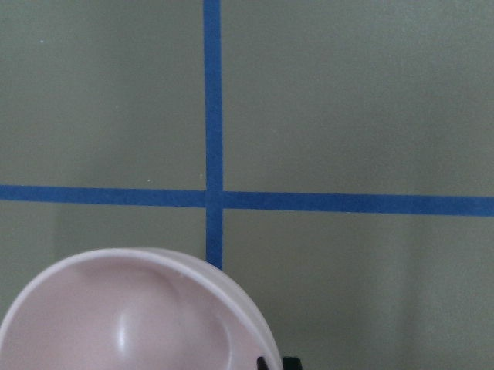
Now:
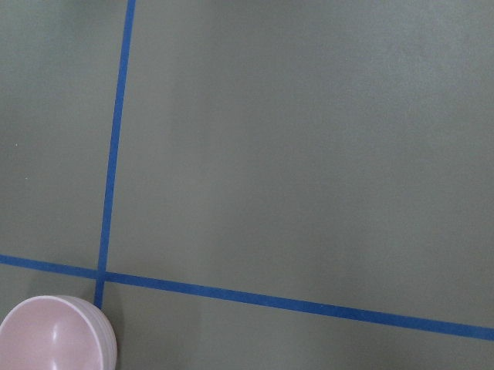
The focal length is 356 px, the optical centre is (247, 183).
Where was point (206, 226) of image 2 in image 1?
[426, 81]
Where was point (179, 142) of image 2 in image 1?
out of view
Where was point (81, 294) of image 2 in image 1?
[178, 239]
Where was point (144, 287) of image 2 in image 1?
[305, 211]
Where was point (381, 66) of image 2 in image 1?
out of view
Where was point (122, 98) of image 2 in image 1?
out of view
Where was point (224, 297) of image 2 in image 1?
[475, 211]
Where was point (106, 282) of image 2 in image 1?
[225, 211]
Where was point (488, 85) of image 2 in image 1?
out of view
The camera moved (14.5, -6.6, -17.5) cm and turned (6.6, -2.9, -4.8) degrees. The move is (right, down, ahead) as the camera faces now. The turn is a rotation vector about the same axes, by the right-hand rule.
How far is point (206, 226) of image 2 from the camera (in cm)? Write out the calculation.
Same point in image 1: (426, 81)
Lens distortion: small
Without the rotation = (426, 81) rotated by (-6.6, 2.9, 4.8) degrees = (451, 138)
Parallax in x = 451 - 206 = 245 px
Pixels from centre = 451 - 247 = 204 px
Depth = (focal length · move right - pixels from centre · move ahead) / parallax = (356 · 14.5 - 204 · (-17.5)) / 245 = (5162 - (-3570)) / 245 = 8732 / 245 = 35.6 cm
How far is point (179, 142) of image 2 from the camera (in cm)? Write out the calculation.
Same point in image 1: out of view, so can't triangulate
Depth by eye ≈ 37.0 cm
